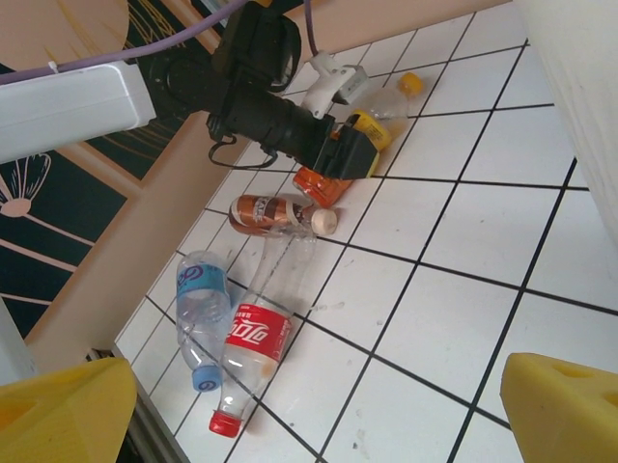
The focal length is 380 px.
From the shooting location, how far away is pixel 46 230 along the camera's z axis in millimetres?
667

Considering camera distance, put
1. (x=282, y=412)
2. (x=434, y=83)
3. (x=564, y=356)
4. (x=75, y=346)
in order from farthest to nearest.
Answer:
(x=75, y=346) → (x=434, y=83) → (x=282, y=412) → (x=564, y=356)

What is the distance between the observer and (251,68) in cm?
37.7

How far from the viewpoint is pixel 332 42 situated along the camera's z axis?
2.479 feet

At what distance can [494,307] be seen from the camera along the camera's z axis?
1.011 feet

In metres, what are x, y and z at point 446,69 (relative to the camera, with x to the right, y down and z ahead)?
(0.188, -0.226, 0.515)

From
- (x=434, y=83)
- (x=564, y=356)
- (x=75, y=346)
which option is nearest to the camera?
(x=564, y=356)

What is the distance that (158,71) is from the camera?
0.328m

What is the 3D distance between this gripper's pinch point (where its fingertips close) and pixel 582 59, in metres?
0.142

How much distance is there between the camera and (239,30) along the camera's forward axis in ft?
1.185

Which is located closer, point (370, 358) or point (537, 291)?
point (537, 291)

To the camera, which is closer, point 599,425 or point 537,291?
point 599,425

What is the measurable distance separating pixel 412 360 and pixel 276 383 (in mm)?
155

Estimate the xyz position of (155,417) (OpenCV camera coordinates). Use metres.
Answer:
(-0.203, 0.242, 0.503)

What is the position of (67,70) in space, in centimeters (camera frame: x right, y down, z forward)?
(-19.9, -13.6, 31.0)

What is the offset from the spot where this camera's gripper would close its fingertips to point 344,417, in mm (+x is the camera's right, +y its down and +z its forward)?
(30, 127, 245)

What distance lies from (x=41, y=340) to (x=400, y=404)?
2.218ft

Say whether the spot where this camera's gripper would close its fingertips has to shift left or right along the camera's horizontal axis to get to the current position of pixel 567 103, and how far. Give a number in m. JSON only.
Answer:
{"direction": "right", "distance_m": 0.115}

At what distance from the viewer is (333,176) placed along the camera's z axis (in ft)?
1.457

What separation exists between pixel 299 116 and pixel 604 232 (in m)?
0.299

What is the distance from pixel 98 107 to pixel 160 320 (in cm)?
40.9

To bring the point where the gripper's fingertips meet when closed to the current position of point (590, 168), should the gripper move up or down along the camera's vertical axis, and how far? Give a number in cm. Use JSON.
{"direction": "up", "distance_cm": 7.0}

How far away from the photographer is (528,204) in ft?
1.108

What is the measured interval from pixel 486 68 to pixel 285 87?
0.255 m

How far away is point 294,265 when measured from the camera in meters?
0.492

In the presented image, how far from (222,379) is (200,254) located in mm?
196

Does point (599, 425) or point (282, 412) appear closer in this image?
point (599, 425)
